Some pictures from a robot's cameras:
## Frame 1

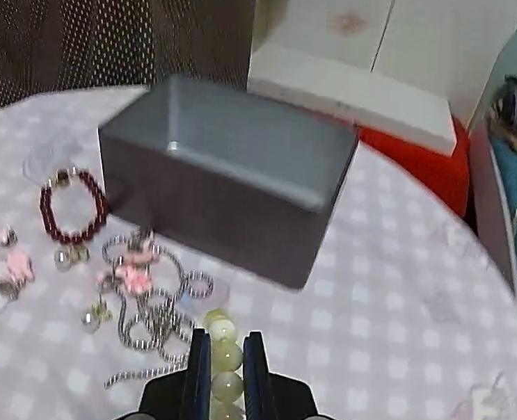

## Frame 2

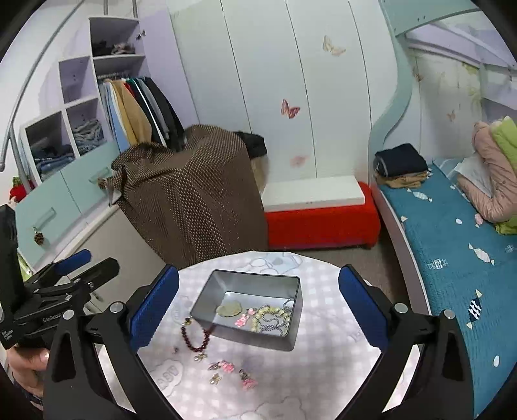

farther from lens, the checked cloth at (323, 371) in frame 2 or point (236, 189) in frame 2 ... Point (236, 189) in frame 2
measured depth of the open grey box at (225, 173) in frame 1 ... 22.1 cm
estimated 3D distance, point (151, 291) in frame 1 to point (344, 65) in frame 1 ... 124.0 cm
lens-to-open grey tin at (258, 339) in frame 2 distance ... 22.0 cm
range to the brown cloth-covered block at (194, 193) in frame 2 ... 66.3 cm
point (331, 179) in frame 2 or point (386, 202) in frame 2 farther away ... Point (331, 179) in frame 2
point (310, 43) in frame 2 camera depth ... 83.4 cm
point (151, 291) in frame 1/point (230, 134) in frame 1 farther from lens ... Point (230, 134) in frame 1
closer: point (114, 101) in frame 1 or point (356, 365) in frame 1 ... Point (356, 365) in frame 1
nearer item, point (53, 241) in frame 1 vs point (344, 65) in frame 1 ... Point (53, 241) in frame 1
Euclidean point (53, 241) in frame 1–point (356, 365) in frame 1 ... 20.2 cm
